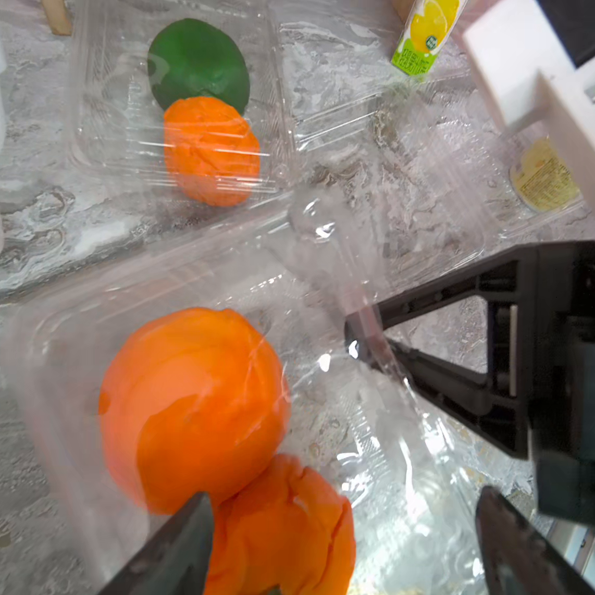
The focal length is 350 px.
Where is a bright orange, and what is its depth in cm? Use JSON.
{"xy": [195, 401], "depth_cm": 12.6}
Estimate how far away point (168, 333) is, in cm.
13.9
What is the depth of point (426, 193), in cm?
35.7
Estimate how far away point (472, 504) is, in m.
0.253
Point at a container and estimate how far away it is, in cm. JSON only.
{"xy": [272, 264], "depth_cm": 27.2}
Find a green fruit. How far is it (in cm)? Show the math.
Location: (195, 58)
Endpoints: (148, 62), (246, 67)
Size in pixels = √((246 - 148)² + (67 - 62)²) = 98 px
Real size ≈ 6.7 cm
Depth = focal length · real size / size in pixels = 350 · 6.7 / 98 = 23.9 cm
